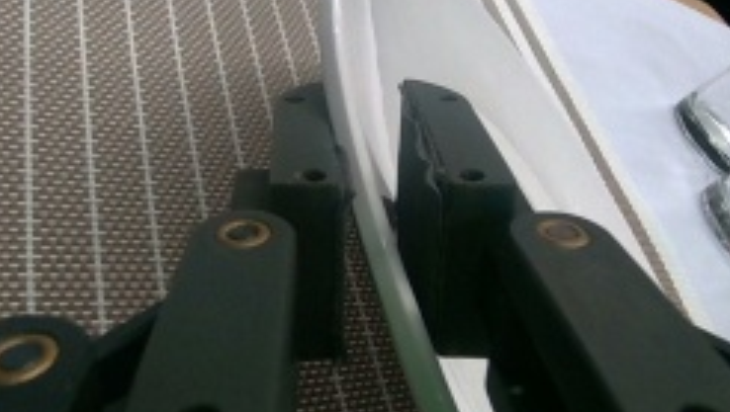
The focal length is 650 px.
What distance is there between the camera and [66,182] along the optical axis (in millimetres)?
131

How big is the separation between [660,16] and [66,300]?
0.48 metres

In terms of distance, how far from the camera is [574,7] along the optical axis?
1.239 ft

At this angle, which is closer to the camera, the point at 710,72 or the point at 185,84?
the point at 185,84

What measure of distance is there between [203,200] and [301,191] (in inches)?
2.91

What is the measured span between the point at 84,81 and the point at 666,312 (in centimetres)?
13.1

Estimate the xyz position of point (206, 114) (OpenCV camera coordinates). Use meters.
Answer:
(-0.041, -0.024, 0.163)

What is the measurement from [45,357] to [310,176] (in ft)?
0.13

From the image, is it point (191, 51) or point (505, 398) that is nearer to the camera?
point (505, 398)

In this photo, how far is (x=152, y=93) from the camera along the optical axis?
0.511 feet

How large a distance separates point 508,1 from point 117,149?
240 millimetres

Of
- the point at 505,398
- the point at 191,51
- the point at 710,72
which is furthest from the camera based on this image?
the point at 710,72

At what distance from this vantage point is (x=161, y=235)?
13.8 cm

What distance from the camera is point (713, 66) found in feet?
1.59

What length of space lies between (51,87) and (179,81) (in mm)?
33

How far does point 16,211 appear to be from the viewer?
121 mm

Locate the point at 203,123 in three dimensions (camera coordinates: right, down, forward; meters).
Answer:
(-0.042, -0.021, 0.161)

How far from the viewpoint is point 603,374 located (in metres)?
0.06

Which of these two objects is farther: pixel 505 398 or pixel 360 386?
pixel 360 386

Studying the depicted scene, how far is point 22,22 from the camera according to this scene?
143 millimetres

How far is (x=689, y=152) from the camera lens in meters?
0.36

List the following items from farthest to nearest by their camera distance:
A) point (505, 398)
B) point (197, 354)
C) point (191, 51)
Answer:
point (191, 51), point (505, 398), point (197, 354)

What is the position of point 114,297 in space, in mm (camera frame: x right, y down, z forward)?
(-49, 18, 125)
